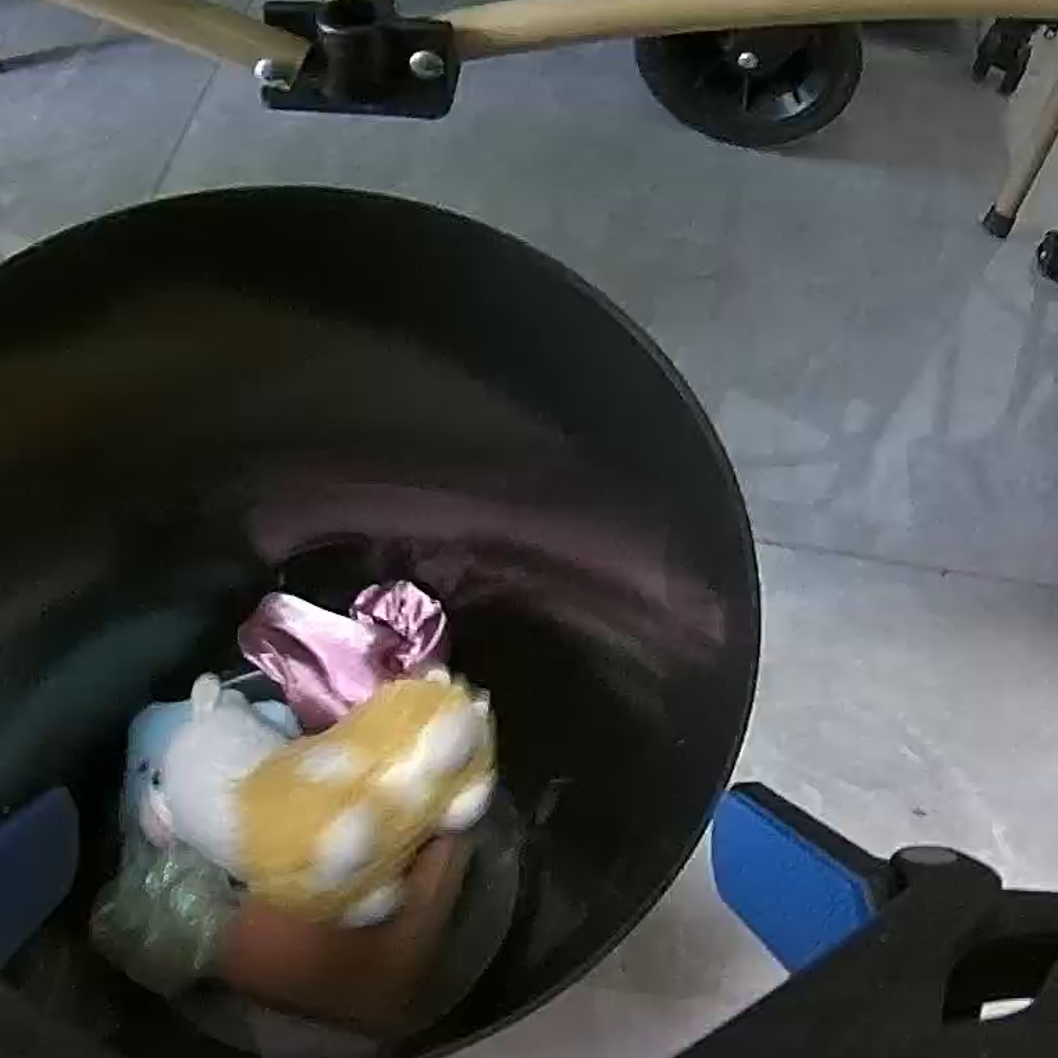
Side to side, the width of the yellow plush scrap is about 5.5cm.
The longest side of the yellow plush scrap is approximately 10.0cm.
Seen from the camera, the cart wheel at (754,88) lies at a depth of 66.9cm.
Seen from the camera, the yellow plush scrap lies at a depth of 33.0cm.
